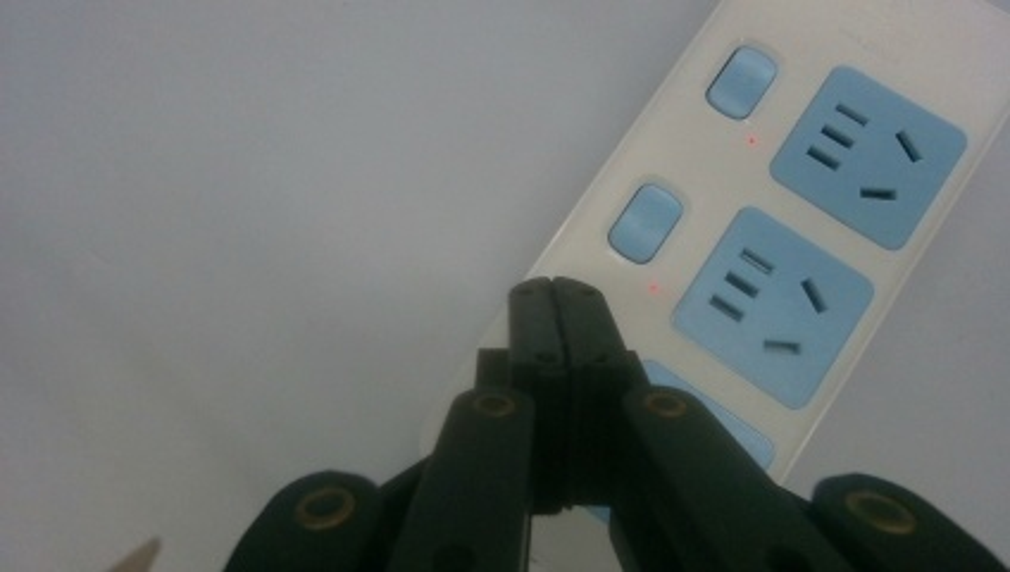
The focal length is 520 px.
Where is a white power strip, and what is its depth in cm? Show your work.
Pixel: (756, 220)
Edge pixels: (662, 86), (914, 263)
Size in the image = √((914 − 662)² + (263 − 86)²) = 308 px
True size ≈ 7.0 cm
Distance = focal length × true size / size in the image = 520 × 7.0 / 308 = 11.8 cm
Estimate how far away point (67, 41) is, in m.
0.163
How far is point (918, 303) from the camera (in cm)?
14.6
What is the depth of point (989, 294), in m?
0.146
